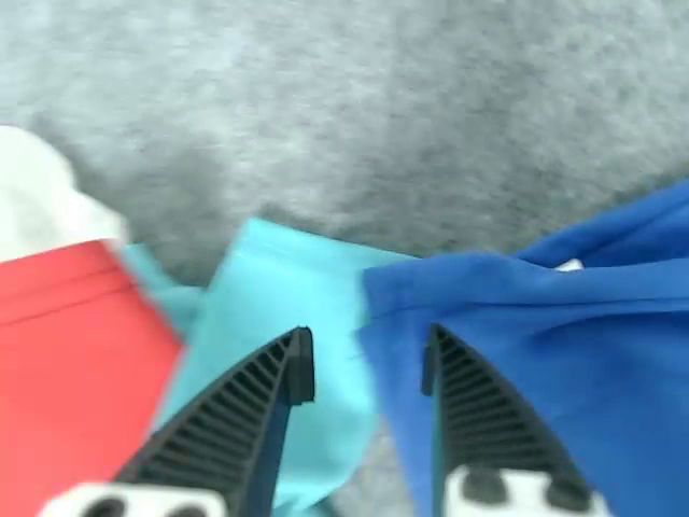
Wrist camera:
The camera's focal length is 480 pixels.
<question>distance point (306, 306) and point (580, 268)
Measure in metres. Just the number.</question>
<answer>0.094</answer>
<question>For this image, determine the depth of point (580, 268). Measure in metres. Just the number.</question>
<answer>0.157</answer>
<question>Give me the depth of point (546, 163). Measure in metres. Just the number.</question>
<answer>0.175</answer>
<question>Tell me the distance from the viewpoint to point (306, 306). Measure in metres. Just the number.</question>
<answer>0.179</answer>
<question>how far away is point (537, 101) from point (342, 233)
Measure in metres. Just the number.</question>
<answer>0.085</answer>
